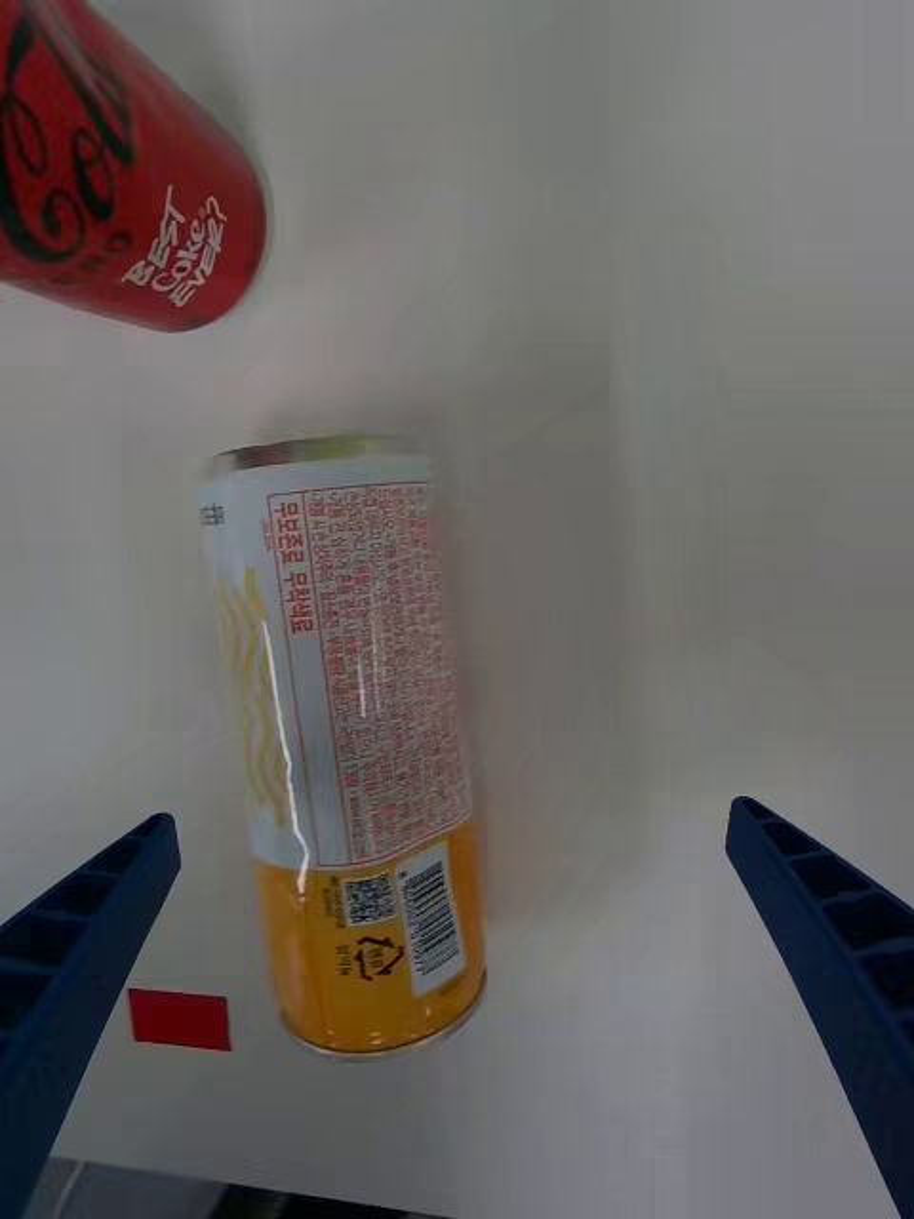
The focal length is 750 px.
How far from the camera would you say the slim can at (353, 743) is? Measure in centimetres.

15.2 centimetres

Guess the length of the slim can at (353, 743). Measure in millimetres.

130 millimetres

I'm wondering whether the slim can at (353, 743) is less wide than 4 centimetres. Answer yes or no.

no

